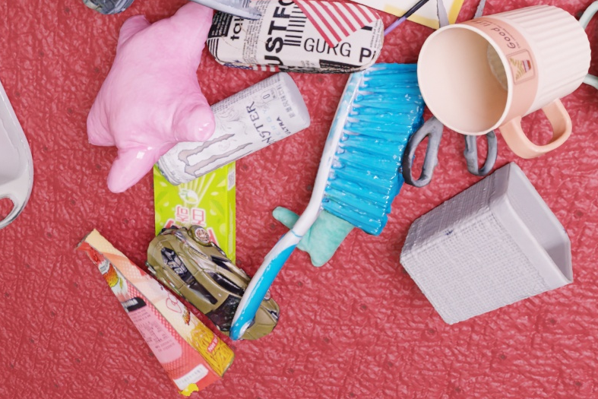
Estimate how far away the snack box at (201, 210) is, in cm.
74.5
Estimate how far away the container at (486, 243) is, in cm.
61.1
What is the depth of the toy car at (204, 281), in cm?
72.3
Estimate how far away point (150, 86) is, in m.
0.611
